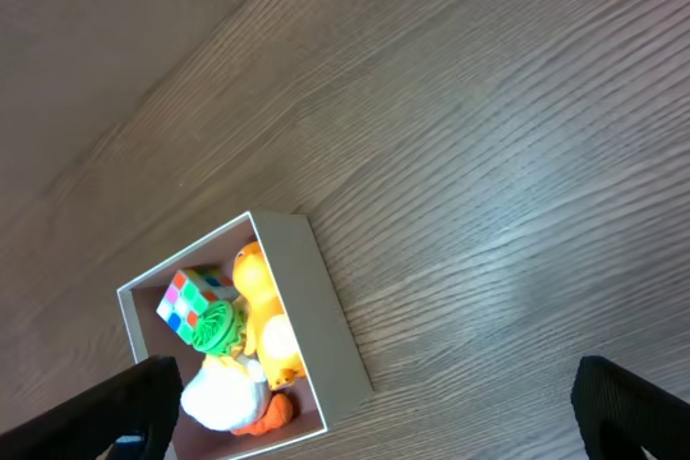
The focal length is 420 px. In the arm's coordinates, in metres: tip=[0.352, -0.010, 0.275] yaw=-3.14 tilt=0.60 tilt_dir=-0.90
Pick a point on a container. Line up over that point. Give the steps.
Container: pixel (336, 334)
Spot straight below the gripper: (502, 278)
Offset right in the picture ≈ -0.148 m
Offset up in the picture ≈ -0.057 m
Picture right, in the arm's axes = (cos(yaw), sin(yaw)) = (cos(-3.14), sin(-3.14)) = (-1.000, -0.002)
Picture up, in the arm's axes = (-sin(yaw), cos(yaw)) = (0.002, -1.000)
Move = offset right × picture right + offset up × picture up = -0.148 × (-1.000, -0.002) + (-0.057) × (0.002, -1.000) = (0.148, 0.057) m
New position = tip + move = (0.352, -0.010) + (0.148, 0.057) = (0.500, 0.047) m
Length of the move = √(0.148² + 0.057²) = 0.159 m
Lined up before the move (within 0.02 m)? 0.159 ≥ 0.02, so no
